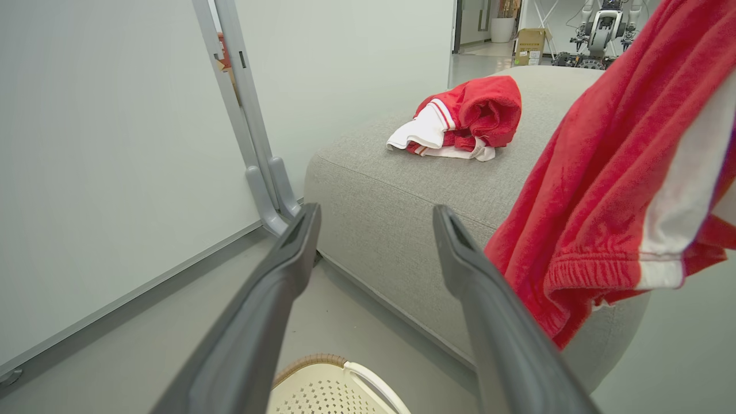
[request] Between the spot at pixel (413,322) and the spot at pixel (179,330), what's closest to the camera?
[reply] spot at pixel (413,322)
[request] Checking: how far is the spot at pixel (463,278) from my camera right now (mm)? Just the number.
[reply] 77
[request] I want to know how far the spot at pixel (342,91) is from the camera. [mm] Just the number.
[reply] 869
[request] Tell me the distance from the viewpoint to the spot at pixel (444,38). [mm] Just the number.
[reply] 1190
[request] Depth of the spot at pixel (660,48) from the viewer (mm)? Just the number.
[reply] 118
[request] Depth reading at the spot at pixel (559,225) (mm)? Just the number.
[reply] 166
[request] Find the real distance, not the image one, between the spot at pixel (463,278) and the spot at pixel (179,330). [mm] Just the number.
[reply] 724
